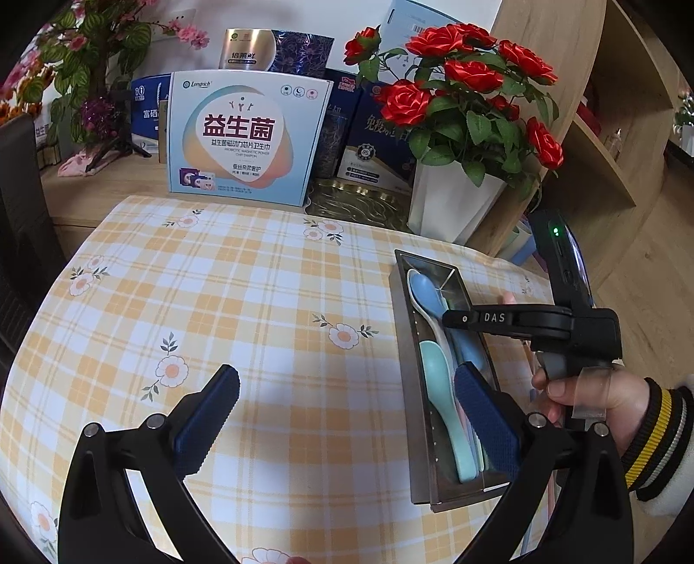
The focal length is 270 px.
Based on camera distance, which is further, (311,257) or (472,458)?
(311,257)

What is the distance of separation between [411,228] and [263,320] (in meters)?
0.359

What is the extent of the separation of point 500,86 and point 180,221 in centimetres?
44.7

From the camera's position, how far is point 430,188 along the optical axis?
0.405 metres

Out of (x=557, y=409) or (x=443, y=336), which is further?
(x=443, y=336)

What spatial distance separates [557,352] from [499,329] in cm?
4.6

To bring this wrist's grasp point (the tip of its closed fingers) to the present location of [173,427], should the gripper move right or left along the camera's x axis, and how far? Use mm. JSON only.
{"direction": "left", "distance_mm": 53}

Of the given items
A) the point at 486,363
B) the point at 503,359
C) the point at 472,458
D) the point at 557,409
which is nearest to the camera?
the point at 557,409

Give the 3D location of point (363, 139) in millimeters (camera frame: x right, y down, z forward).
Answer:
(42, -342, 547)

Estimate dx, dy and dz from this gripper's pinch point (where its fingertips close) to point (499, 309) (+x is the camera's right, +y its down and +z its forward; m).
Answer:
(0.106, -0.020, 0.032)

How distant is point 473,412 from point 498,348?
279 mm

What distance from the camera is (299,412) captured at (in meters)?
0.197

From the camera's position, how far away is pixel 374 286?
33.1 cm

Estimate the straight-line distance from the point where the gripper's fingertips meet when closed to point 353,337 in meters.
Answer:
0.137

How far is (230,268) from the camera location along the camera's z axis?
28.4 cm

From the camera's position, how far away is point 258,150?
1.258ft

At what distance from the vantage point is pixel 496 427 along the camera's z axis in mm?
68

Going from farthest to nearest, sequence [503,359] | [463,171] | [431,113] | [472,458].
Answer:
[463,171], [503,359], [431,113], [472,458]

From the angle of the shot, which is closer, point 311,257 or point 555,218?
point 555,218

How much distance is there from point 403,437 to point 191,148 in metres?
0.509

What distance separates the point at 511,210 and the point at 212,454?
1.748 feet

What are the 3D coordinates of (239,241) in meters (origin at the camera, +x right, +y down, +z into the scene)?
(-0.135, -0.059, 0.319)

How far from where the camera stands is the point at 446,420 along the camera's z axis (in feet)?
0.675

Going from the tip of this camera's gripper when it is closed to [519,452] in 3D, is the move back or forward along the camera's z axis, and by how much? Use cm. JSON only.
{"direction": "back", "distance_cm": 7.7}

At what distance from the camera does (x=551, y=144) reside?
237 millimetres

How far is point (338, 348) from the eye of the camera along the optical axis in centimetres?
25.2

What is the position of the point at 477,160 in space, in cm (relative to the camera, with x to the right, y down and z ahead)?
(18.9, -18.2, 31.5)
